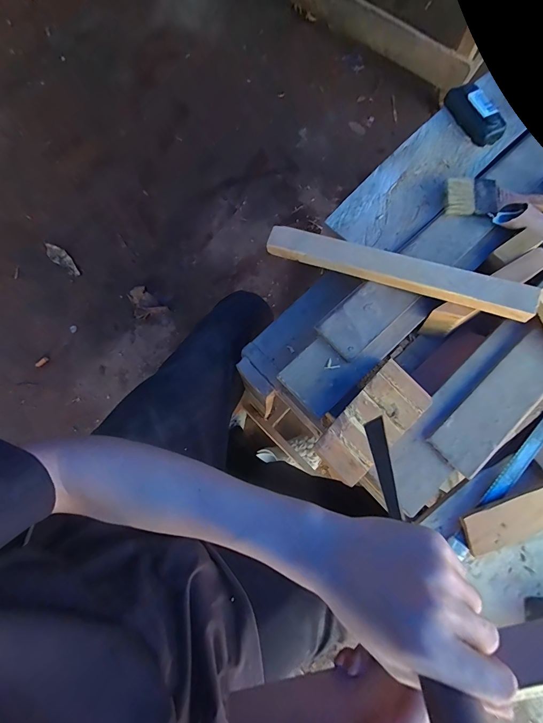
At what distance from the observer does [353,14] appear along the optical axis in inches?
50.36

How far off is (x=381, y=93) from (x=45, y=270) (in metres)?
1.474

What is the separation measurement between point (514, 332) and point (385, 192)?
0.272 meters

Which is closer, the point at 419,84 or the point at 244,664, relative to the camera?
the point at 244,664

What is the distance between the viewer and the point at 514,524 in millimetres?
417

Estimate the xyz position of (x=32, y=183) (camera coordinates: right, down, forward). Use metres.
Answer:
(-0.899, -0.668, 1.284)

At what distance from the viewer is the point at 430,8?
1.471 meters

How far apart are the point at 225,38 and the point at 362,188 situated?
140.8 centimetres

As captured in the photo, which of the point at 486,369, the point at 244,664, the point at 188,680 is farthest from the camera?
the point at 486,369

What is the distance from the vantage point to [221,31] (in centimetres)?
139.4

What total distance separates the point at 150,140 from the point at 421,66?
1.034m

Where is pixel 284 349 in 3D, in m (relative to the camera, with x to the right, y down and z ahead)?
(0.020, -0.018, 0.519)

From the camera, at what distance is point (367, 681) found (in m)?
0.301

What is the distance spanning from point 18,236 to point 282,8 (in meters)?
1.423

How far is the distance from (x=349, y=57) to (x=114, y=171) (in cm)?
106.3

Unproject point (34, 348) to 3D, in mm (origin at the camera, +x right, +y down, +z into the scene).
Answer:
(-813, -45, 1172)

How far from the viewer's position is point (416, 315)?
464 mm

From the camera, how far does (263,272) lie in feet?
3.993

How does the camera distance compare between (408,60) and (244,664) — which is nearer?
(244,664)

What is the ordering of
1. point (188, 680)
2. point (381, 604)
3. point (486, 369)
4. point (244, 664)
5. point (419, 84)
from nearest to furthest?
point (381, 604) → point (188, 680) → point (244, 664) → point (486, 369) → point (419, 84)

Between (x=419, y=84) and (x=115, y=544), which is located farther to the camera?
(x=419, y=84)

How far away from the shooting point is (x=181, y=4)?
1.409 meters

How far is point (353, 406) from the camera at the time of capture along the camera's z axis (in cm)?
40.9
